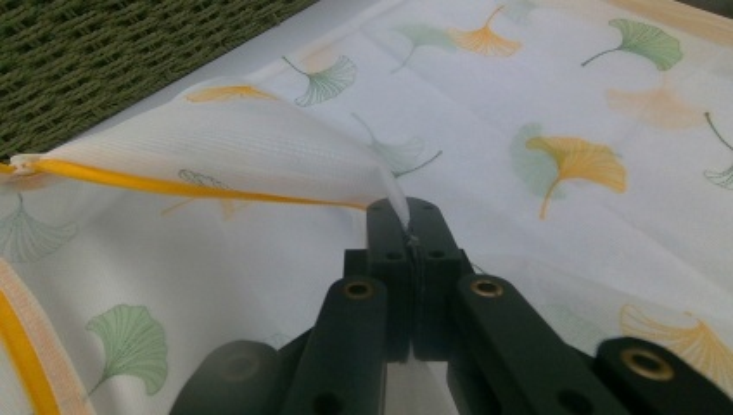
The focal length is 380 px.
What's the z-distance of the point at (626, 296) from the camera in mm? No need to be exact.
167 millimetres.
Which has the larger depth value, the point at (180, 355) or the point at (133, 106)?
The point at (133, 106).
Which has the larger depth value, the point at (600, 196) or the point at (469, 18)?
The point at (469, 18).
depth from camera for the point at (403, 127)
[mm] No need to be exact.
236 millimetres.
